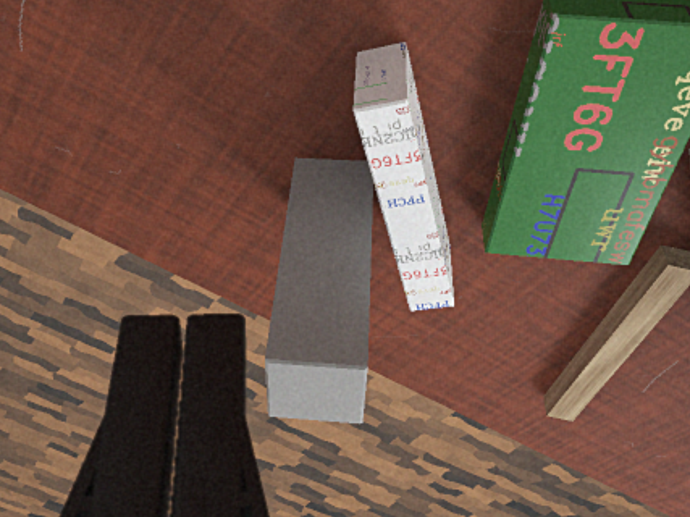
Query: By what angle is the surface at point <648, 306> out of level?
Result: 1 deg
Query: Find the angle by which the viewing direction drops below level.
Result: 45 deg
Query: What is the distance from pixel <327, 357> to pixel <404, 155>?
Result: 7 cm
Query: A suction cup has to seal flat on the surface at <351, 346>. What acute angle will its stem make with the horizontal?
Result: 0 deg
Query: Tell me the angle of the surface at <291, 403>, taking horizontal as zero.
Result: 0 deg
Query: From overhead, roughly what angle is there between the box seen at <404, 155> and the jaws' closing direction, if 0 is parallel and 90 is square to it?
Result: 72 deg
